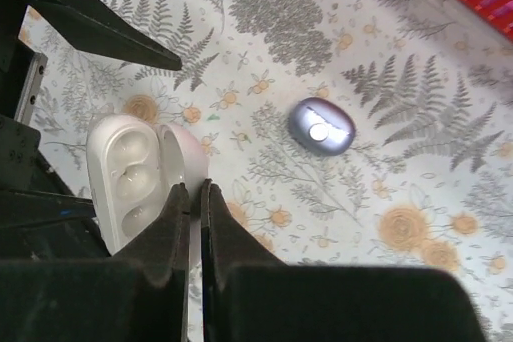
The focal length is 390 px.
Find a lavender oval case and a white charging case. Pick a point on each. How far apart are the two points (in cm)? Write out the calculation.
Lavender oval case: at (319, 124), depth ≈ 37.1 cm
White charging case: at (137, 159), depth ≈ 14.9 cm
Offset in the image plane ≈ 13.8 cm
Depth offset = 37.1 − 14.9 = 22.2 cm
Distance = √(offset in the image plane² + depth offset²) = √(13.8² + 22.2²) = 26.1 cm
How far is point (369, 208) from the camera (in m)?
0.384
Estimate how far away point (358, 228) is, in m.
0.385
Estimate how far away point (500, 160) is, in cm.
37.0
